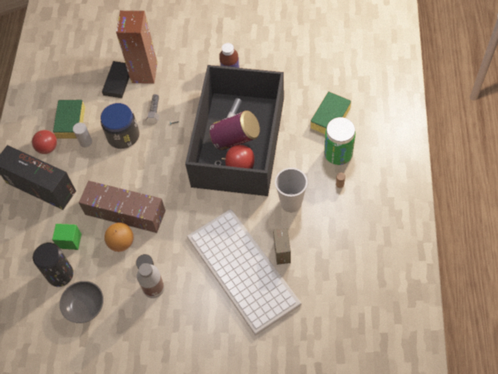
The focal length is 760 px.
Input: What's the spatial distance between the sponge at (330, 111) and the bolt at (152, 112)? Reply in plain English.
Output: I get 47 centimeters.
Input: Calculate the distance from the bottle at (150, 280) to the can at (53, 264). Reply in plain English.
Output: Estimated: 22 centimeters.
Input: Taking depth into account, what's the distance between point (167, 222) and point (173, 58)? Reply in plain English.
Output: I'd say 51 centimeters.
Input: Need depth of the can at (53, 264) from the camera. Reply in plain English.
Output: About 172 centimeters.
